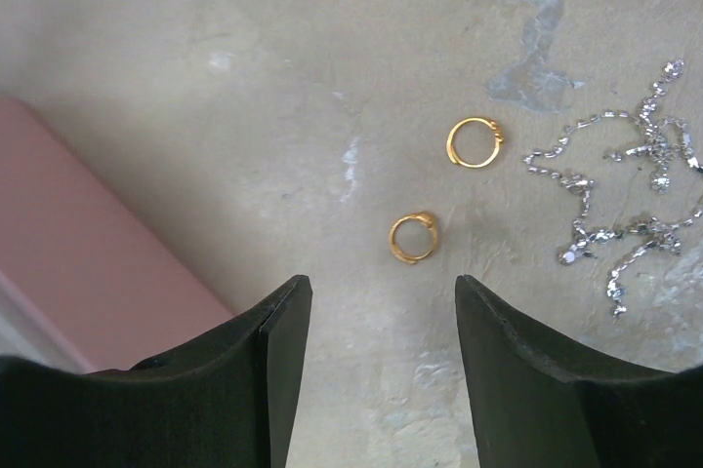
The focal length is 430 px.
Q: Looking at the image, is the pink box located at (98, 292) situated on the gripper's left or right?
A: Left, no doubt.
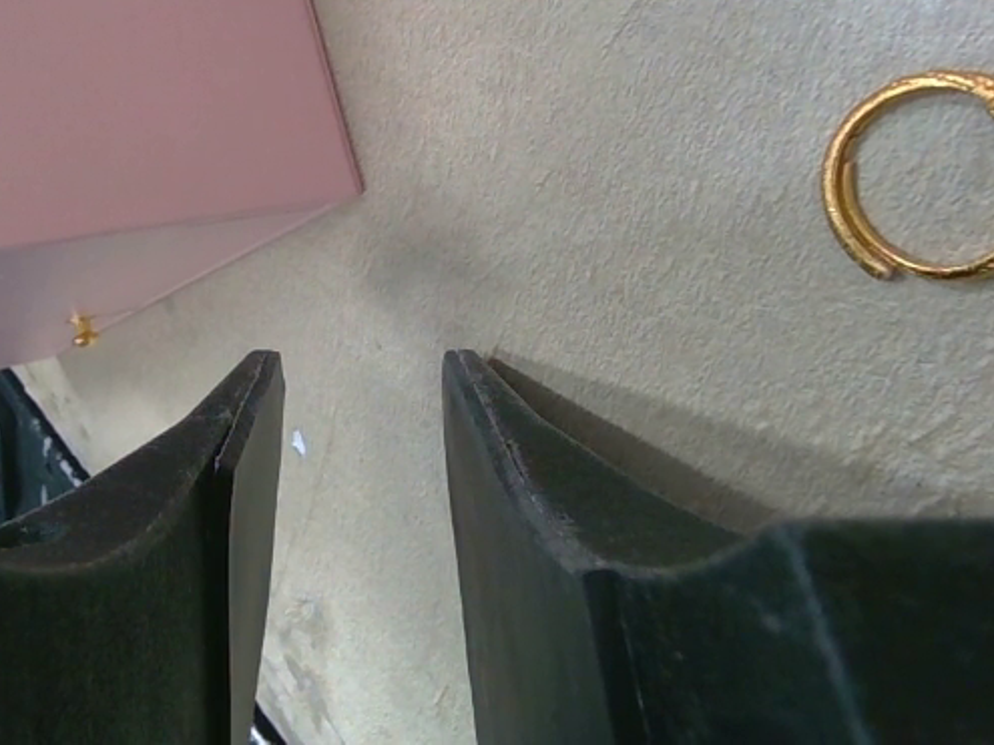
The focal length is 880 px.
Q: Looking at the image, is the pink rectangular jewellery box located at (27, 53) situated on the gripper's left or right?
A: Left, no doubt.
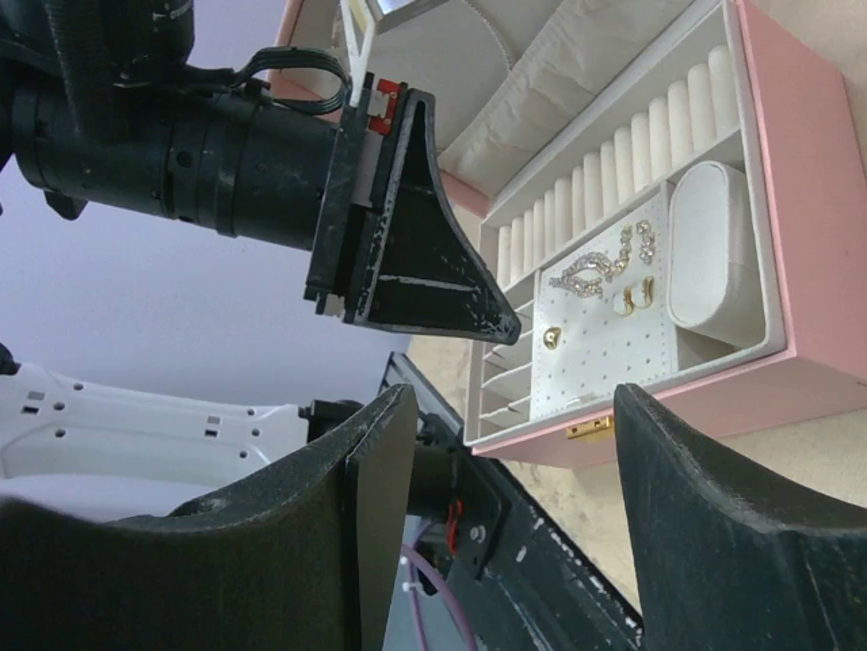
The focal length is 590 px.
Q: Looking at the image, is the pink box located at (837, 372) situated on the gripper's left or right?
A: Right, no doubt.
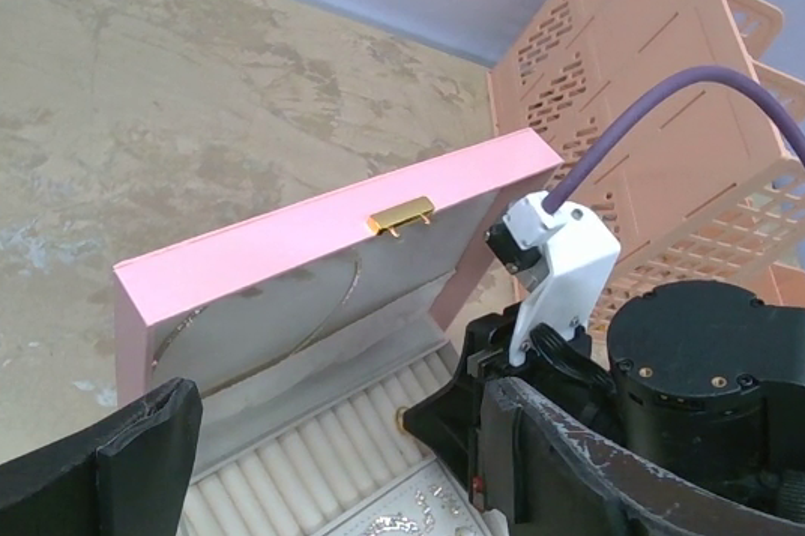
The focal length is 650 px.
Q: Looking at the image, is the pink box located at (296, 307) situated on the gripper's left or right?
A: Left, no doubt.
